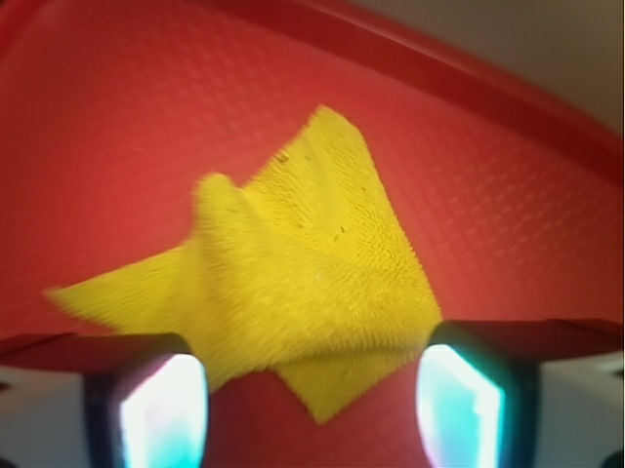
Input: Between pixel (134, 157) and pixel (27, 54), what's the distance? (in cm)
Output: 8.1 cm
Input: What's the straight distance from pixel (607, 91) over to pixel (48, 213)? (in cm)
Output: 26.8 cm
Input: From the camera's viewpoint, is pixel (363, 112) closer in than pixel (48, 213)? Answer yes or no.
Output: no
